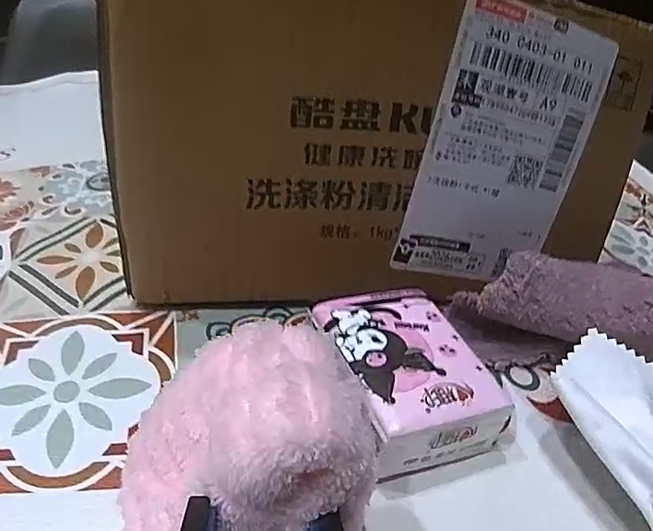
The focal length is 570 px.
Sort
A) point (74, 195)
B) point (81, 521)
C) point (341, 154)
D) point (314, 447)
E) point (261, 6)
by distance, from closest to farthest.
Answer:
point (314, 447), point (81, 521), point (261, 6), point (341, 154), point (74, 195)

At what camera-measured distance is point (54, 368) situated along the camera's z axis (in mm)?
209

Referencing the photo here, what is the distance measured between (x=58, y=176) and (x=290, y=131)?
23.1 centimetres

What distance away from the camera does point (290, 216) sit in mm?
228

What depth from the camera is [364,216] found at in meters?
0.23

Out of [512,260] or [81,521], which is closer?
[81,521]

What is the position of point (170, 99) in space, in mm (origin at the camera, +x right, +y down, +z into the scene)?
(-54, -61, 192)

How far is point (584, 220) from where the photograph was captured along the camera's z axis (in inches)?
9.95

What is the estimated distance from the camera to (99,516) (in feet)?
0.51

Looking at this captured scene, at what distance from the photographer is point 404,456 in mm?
175

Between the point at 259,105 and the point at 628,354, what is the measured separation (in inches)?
6.49

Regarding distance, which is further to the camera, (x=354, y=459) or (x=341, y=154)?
(x=341, y=154)

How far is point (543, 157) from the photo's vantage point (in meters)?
0.23

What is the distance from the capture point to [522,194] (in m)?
0.24

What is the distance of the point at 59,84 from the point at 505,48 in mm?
543

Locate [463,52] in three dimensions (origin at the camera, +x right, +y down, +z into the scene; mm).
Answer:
(52, -81, 200)

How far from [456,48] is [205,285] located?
14.2 centimetres

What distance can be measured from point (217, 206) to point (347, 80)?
7.0cm

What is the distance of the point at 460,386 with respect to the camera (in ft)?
0.61

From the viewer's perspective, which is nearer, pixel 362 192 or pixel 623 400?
pixel 623 400

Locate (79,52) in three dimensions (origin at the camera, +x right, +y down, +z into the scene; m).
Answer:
(-0.295, -0.280, 0.631)

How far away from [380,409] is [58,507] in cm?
11.0

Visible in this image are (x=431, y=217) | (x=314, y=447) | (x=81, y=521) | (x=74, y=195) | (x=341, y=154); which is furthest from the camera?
(x=74, y=195)
